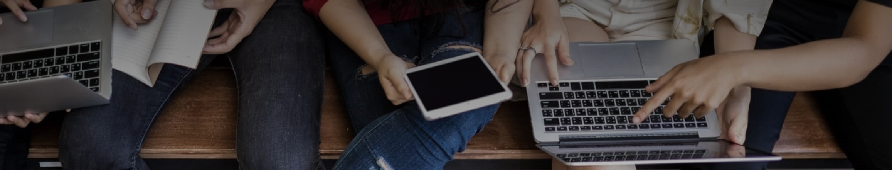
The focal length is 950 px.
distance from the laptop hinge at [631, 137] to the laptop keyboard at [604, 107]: 7 cm
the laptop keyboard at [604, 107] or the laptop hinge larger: the laptop keyboard
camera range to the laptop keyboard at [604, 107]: 159 cm
